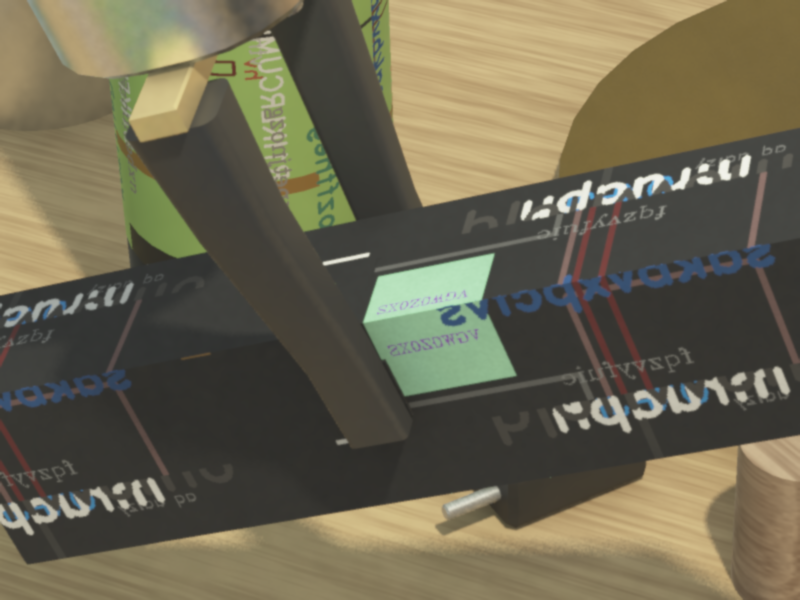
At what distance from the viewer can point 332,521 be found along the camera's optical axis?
2.531ft

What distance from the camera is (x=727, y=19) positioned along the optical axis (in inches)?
36.25

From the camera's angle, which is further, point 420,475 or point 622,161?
point 622,161

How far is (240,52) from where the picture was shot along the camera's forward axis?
2.409 ft

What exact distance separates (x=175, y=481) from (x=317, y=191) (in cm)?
16.0

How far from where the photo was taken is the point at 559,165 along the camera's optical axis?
85.9cm

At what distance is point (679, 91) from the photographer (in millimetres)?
898

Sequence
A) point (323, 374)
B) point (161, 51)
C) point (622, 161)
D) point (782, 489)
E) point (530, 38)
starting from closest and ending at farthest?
point (161, 51) < point (323, 374) < point (782, 489) < point (622, 161) < point (530, 38)

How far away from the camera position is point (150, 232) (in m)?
0.785

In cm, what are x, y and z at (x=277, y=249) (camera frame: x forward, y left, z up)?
(55.0, 2.3, 1.0)

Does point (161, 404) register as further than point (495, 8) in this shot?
No

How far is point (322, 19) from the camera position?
0.595 metres

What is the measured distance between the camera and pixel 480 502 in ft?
2.489

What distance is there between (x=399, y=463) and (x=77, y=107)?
0.339m

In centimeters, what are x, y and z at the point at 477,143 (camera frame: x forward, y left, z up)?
(90.6, -2.4, 4.9)

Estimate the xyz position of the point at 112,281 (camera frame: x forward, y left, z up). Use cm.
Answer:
(63.7, 6.3, 0.4)

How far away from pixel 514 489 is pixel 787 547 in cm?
7.6

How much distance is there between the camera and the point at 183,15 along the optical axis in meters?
0.526

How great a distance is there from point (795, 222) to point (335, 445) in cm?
11.3

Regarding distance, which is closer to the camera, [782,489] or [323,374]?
[323,374]

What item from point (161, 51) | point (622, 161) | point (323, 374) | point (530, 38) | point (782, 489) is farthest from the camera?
point (530, 38)

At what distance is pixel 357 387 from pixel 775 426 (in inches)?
3.31

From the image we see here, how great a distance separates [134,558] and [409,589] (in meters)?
0.074
